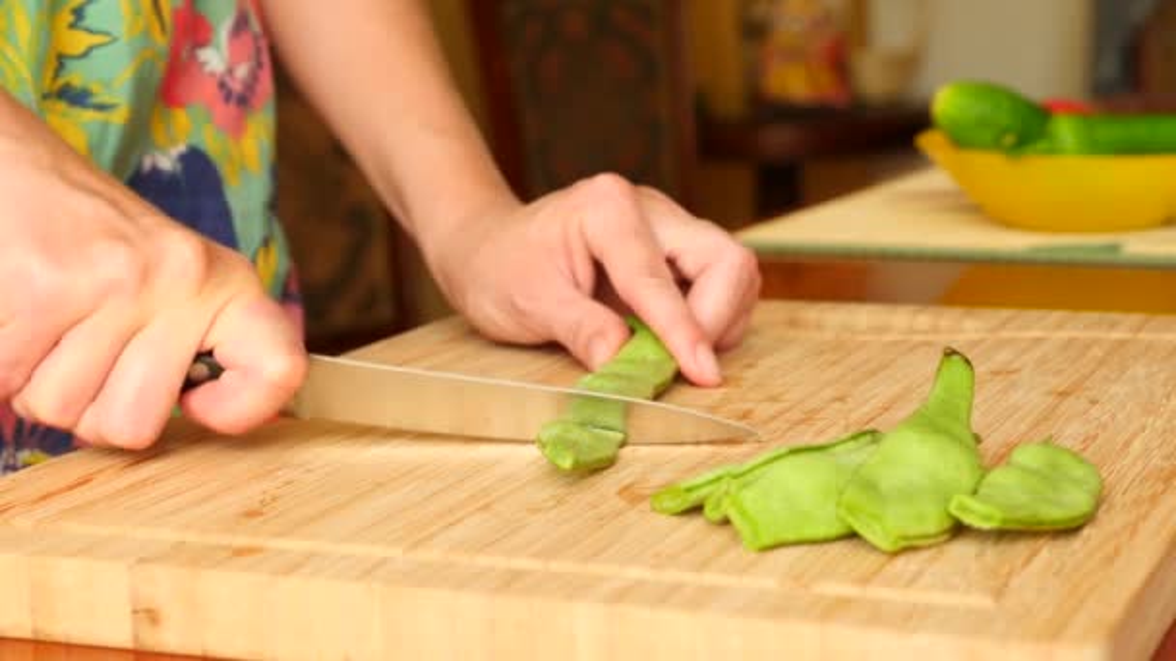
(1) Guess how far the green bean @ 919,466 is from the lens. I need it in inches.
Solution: 35.1
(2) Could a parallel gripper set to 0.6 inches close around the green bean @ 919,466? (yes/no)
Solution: no
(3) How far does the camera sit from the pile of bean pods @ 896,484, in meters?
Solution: 0.888
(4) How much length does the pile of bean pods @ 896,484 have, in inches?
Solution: 5.2
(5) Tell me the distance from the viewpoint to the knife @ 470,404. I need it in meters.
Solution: 1.015
